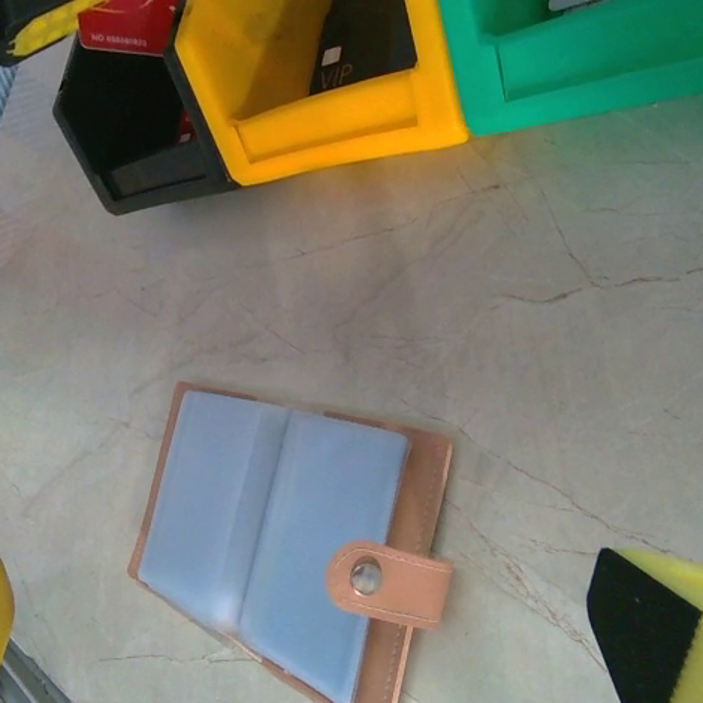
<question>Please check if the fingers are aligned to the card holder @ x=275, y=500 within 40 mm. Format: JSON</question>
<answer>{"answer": false}</answer>
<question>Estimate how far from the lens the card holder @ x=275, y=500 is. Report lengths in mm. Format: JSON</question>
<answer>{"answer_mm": 242}</answer>
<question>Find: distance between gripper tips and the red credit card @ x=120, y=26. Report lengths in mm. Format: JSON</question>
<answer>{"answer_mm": 289}</answer>
